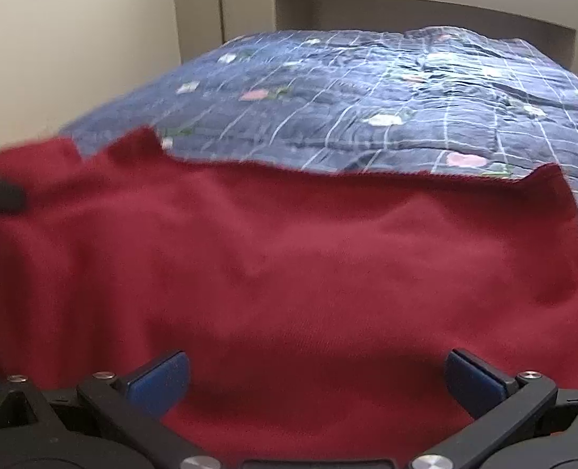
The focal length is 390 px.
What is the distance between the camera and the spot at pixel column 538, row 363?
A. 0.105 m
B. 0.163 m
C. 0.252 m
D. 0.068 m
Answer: B. 0.163 m
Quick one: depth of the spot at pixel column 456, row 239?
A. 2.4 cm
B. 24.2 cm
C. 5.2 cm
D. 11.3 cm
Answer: B. 24.2 cm
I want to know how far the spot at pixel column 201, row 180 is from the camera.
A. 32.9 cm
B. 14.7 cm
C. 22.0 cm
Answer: A. 32.9 cm
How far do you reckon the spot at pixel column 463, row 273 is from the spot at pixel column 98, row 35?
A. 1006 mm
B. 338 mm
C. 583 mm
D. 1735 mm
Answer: D. 1735 mm
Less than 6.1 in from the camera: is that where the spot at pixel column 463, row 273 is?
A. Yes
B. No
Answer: B. No
